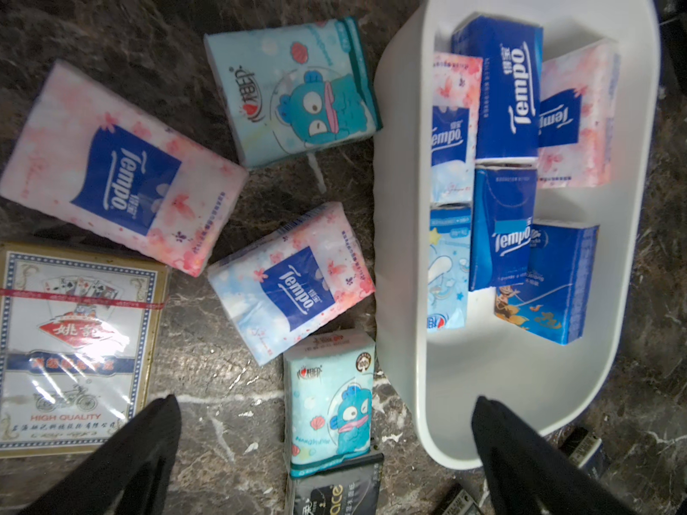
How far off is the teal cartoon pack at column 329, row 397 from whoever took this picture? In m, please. Roughly 0.163 m.
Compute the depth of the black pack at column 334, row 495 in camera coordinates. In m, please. Roughly 0.188 m.
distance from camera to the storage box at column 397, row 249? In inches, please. 5.8 in from the camera.
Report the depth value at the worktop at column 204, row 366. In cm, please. Estimated at 16.3 cm.
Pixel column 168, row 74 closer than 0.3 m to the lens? Yep.
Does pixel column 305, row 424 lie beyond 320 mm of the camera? Nope.
